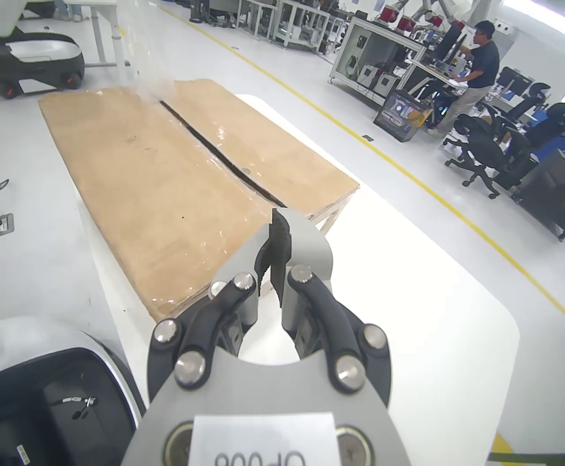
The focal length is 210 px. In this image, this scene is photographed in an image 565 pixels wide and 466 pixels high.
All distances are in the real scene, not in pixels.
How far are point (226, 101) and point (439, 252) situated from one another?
528 mm

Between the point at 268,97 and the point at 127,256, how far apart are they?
8.837ft

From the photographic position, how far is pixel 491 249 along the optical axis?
1.624m

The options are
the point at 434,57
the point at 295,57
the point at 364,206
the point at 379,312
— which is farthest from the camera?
the point at 295,57

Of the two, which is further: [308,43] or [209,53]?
[308,43]

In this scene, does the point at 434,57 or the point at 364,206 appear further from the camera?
the point at 434,57

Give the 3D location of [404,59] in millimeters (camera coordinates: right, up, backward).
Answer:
(1972, 2500, -2889)

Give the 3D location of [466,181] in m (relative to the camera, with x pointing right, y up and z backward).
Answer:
(2.154, 0.518, -2.167)

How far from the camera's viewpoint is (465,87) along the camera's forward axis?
2.402 meters

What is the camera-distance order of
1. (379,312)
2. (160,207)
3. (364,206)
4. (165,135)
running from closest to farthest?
(160,207), (165,135), (379,312), (364,206)

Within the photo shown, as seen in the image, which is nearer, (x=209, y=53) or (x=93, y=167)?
(x=93, y=167)

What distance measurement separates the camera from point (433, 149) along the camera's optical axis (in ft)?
8.511

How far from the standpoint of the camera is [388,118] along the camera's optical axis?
2.496 meters

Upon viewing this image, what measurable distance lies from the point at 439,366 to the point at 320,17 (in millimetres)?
5906

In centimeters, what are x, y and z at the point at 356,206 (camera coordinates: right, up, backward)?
(19.8, 4.9, -49.3)

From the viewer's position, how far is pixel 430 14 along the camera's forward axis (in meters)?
2.395

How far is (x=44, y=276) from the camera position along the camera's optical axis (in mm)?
775

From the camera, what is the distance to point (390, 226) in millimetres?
475

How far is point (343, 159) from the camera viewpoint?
1902 mm

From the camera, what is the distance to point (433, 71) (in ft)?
7.025

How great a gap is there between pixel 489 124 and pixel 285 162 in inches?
139.74

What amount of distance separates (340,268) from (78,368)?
64.5 centimetres

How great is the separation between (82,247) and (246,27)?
219.97 inches
